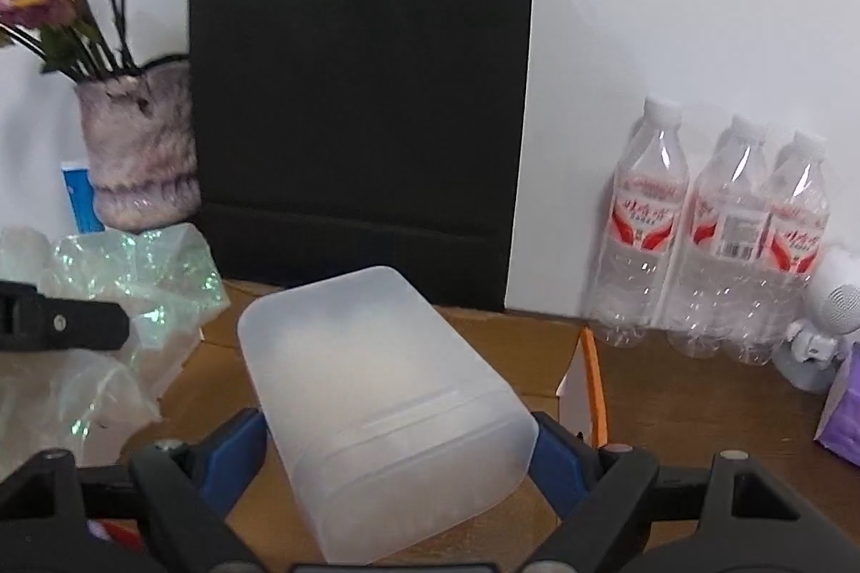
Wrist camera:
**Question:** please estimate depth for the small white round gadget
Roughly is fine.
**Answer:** ~372 millimetres

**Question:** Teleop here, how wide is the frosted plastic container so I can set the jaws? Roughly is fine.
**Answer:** ~55 millimetres

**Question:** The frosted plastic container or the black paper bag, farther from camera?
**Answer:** The black paper bag

